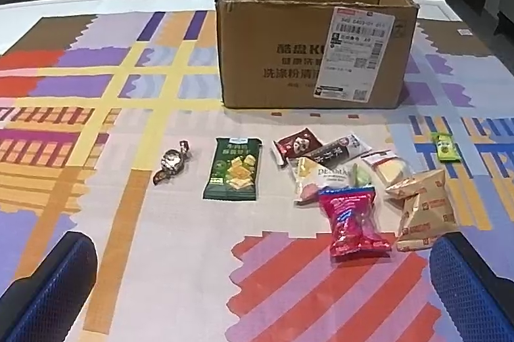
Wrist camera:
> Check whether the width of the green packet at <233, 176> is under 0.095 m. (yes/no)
yes
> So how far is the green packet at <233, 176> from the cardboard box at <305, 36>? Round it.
approximately 0.18 m
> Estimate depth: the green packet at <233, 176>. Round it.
approximately 0.42 m
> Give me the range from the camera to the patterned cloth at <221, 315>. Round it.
approximately 0.31 m
